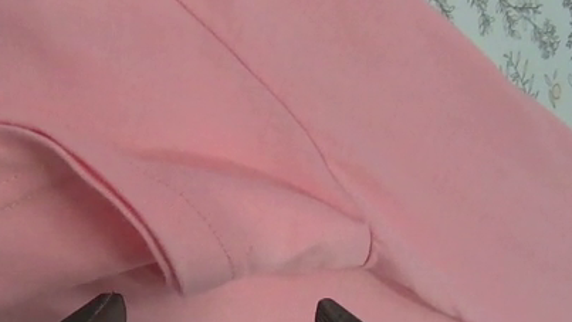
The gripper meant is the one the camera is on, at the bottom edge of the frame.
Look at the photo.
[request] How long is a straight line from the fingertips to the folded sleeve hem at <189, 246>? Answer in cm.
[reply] 1.9
